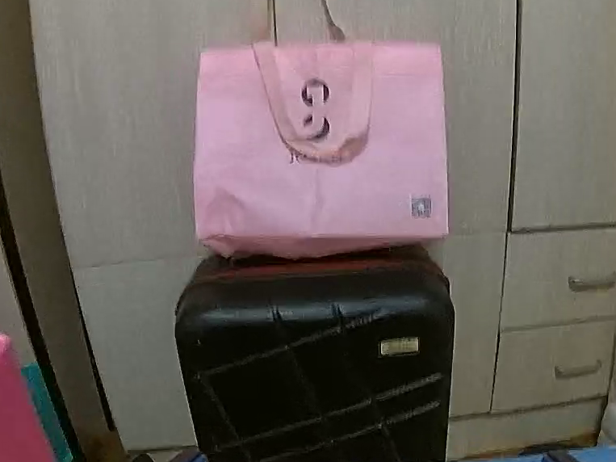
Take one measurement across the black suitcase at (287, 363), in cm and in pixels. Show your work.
True size ≈ 33.5 cm
Opposite edges: (181, 368), (451, 356)
Apparent size = √((451 − 181)² + (368 − 356)²) = 270 px
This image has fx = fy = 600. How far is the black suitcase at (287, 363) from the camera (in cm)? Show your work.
Depth = focal length × true size / apparent size = 600 × 33.5 / 270 = 74.4 cm
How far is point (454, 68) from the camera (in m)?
0.793
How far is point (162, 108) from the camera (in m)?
0.754
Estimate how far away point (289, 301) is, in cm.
70.8
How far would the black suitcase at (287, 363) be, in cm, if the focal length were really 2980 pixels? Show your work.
Depth = focal length × true size / apparent size = 2980 × 33.5 / 270 = 369.7 cm
